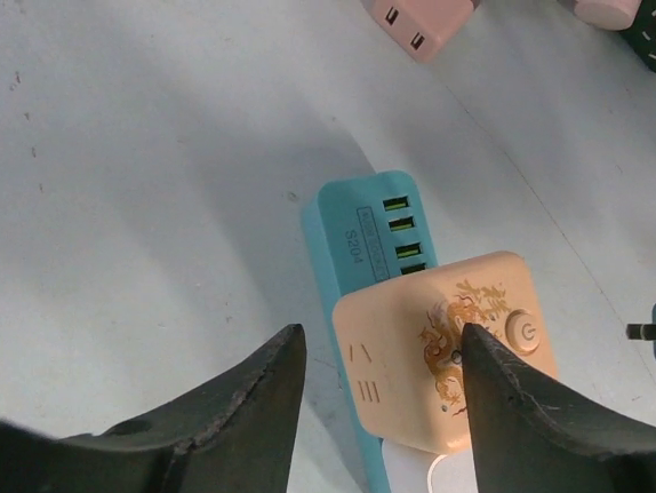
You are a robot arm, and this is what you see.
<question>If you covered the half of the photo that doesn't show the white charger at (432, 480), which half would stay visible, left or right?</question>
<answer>right</answer>
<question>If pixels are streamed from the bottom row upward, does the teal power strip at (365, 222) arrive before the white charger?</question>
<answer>no</answer>
